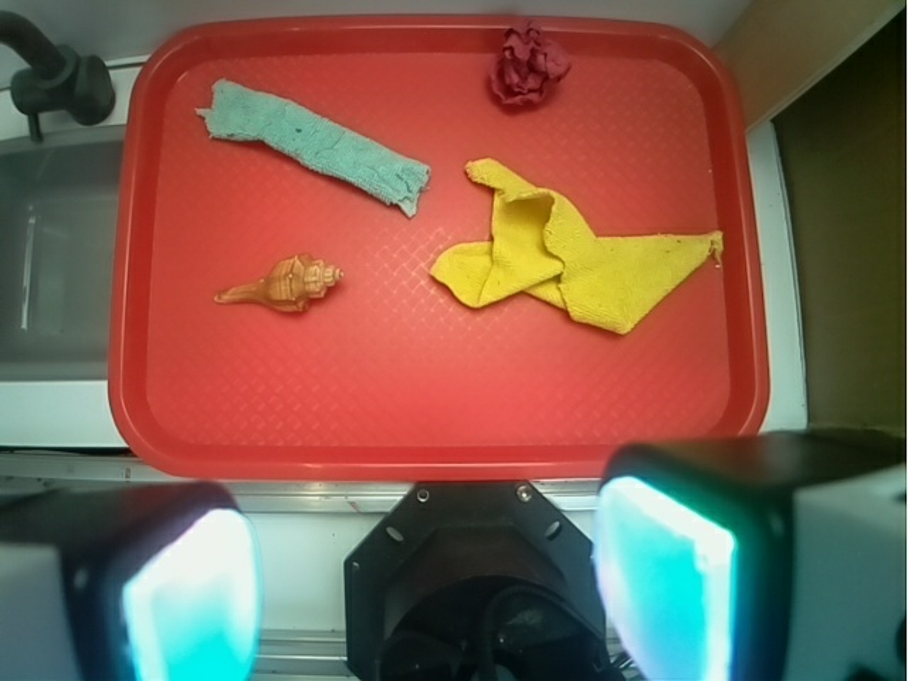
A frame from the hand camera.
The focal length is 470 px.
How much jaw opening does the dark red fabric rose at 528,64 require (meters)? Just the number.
0.054
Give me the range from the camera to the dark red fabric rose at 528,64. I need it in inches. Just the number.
12.1
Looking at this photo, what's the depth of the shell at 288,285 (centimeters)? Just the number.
27.8
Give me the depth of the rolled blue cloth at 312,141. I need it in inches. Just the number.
11.8
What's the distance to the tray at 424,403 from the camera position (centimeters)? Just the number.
29.5
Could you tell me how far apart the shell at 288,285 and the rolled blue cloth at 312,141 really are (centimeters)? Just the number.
10.0
